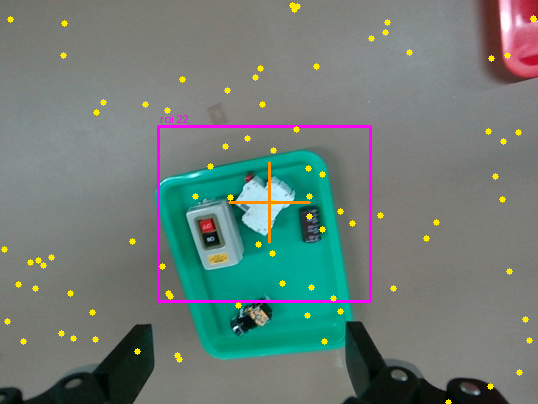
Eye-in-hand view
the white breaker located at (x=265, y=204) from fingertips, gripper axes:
0.0 cm to the right; 3.6 cm up; 31.1 cm forward
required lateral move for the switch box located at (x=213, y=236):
Left
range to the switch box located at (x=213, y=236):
47.7 cm
